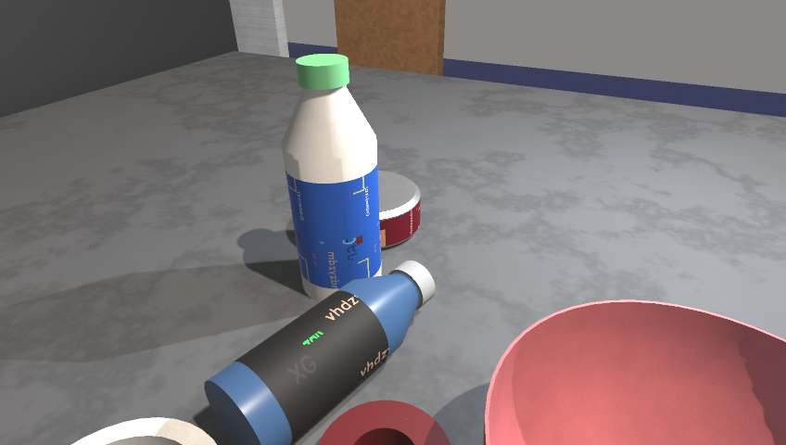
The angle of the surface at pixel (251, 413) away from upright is 50°.
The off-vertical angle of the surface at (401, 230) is 0°.
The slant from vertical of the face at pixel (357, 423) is 90°.
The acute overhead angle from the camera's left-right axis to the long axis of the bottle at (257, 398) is 49°.
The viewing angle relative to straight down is 58°.
